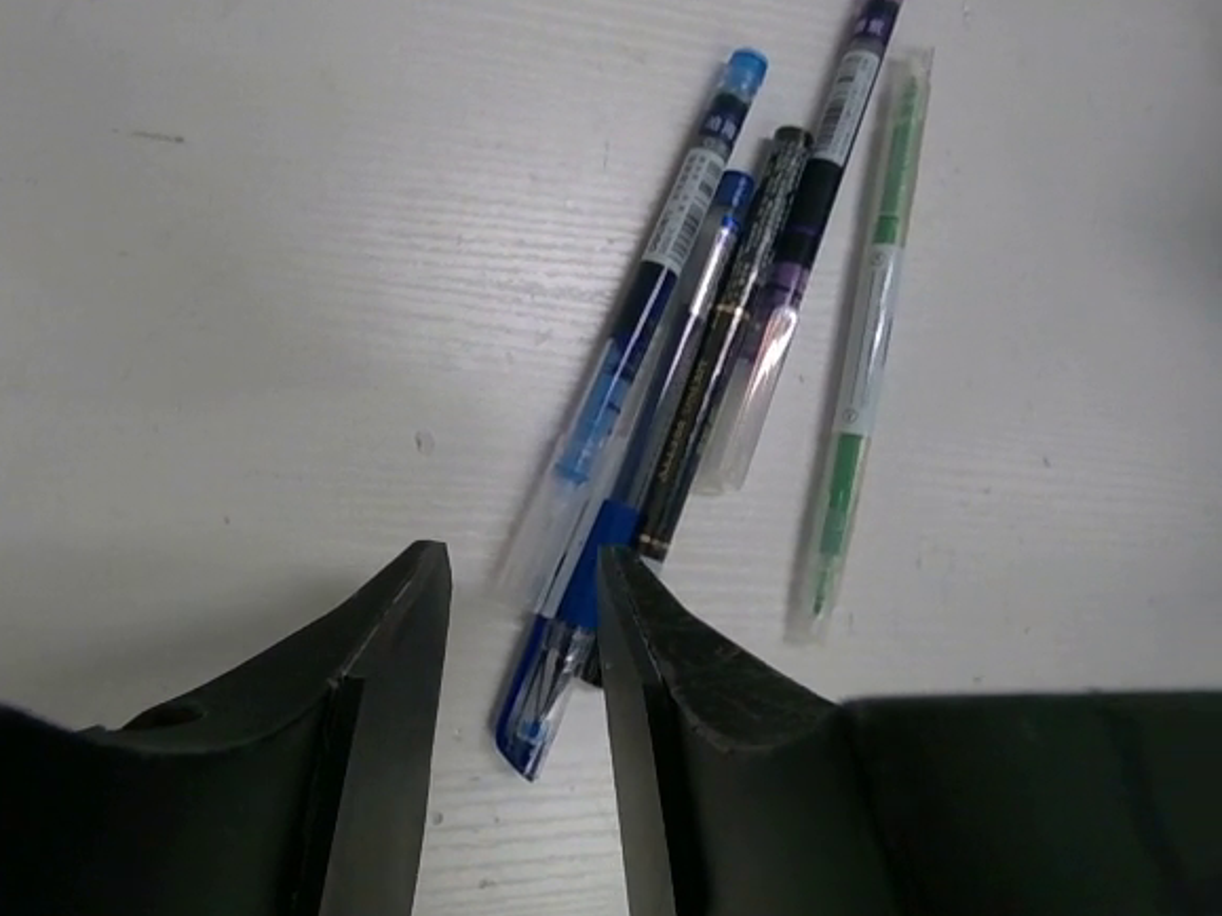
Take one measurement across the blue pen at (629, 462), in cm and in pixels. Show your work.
True size ≈ 14.7 cm
Endpoints: (513, 765), (741, 174)
Size in pixels = √((741 − 513)² + (765 − 174)²) = 633 px
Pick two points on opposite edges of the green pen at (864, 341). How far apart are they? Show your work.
True size ≈ 15.3 cm
Endpoints: (813, 635), (916, 51)
Size in pixels = √((916 − 813)² + (635 − 51)²) = 593 px
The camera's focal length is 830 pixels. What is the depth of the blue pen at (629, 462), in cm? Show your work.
Distance = focal length × true size / size in pixels = 830 × 14.7 / 633 = 19.3 cm
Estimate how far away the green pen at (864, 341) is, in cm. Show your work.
Distance = focal length × true size / size in pixels = 830 × 15.3 / 593 = 21.4 cm
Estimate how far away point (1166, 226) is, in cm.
23.8
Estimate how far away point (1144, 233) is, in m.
0.236
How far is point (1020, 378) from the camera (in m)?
0.225
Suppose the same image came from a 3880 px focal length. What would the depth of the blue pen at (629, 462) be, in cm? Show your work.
Distance = focal length × true size / size in pixels = 3880 × 14.7 / 633 = 90.1 cm
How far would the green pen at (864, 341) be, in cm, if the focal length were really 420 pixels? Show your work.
Distance = focal length × true size / size in pixels = 420 × 15.3 / 593 = 10.8 cm
